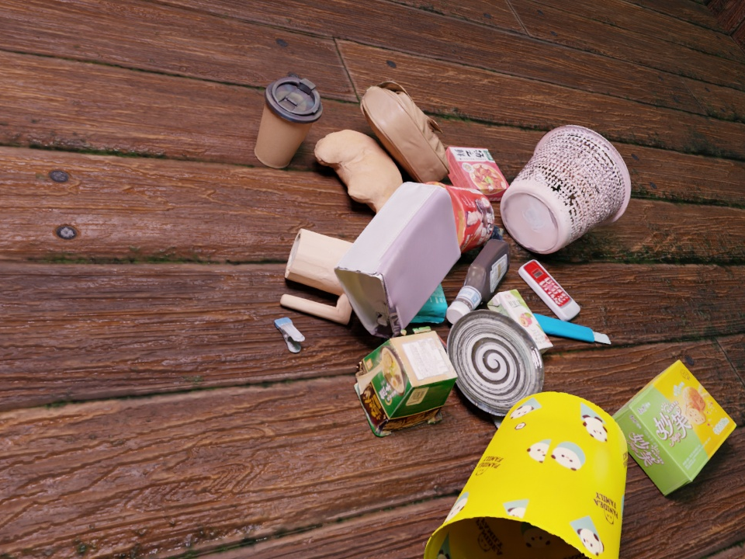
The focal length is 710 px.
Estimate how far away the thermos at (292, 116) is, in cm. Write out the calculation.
Edge pixels: (296, 76), (279, 168)
Actual span parallel to the image plane ≈ 15.4 cm
Span in pixels = √((296 − 279)² + (168 − 76)²) = 94 px
Distance from the camera = focal length × actual span / span in pixels = 710 × 15.4 / 94 = 116.3 cm
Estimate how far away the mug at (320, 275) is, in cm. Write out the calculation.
Edge pixels: (333, 237), (312, 315)
Actual span parallel to the image plane ≈ 12.0 cm
Span in pixels = √((333 − 312)² + (315 − 237)²) = 81 px
Distance from the camera = focal length × actual span / span in pixels = 710 × 12.0 / 81 = 105.2 cm
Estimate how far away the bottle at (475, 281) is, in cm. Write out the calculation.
Edge pixels: (503, 240), (453, 324)
Actual span parallel to the image plane ≈ 16.7 cm
Span in pixels = √((503 − 453)² + (324 − 240)²) = 98 px
Distance from the camera = focal length × actual span / span in pixels = 710 × 16.7 / 98 = 121.0 cm
